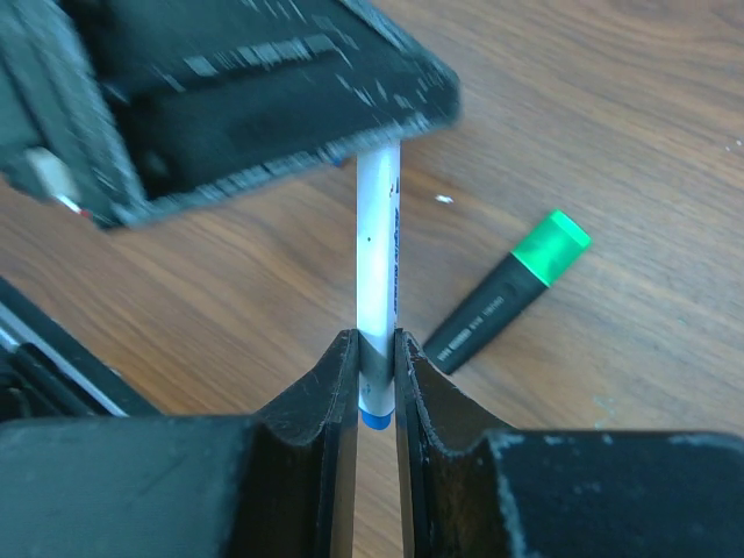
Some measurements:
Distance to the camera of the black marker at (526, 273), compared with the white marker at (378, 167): farther.
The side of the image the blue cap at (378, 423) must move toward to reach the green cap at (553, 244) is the right.
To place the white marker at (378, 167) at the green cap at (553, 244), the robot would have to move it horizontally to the right in the image.
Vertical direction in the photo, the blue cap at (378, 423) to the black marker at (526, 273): up.
